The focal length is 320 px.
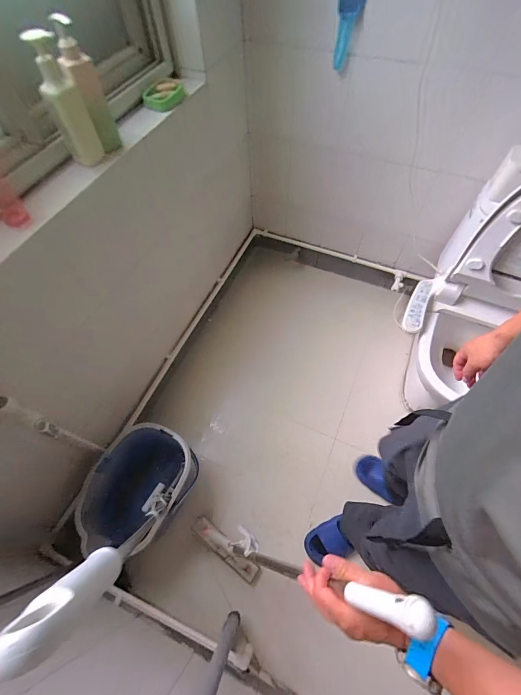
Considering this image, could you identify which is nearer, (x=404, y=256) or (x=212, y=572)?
(x=212, y=572)

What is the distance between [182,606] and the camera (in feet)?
3.661

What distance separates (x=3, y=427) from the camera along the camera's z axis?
104.8cm

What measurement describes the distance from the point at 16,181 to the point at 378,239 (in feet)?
4.975

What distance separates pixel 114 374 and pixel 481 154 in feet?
5.759

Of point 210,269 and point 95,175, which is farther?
point 210,269

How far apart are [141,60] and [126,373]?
3.754 feet

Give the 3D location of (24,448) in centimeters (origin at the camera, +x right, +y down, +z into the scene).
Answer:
(-82.1, 34.9, 109.7)

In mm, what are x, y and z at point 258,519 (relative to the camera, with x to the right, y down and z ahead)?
(-8, 702, 1289)

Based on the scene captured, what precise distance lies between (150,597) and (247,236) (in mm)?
1741

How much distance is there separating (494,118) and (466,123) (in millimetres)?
100

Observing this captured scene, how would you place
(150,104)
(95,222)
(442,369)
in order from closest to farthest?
(150,104)
(95,222)
(442,369)

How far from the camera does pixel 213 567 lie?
120.9cm

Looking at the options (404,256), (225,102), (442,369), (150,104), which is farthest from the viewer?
(404,256)

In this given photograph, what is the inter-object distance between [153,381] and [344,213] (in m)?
1.244

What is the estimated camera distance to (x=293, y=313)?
2.013 m

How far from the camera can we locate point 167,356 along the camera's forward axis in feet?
4.966

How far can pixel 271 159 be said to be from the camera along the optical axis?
1456 millimetres

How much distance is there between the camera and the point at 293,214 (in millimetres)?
1710

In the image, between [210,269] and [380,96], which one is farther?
[210,269]

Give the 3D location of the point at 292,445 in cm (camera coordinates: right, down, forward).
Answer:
(15.2, 46.3, 148.6)

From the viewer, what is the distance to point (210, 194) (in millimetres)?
1521

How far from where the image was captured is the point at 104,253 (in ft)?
4.474
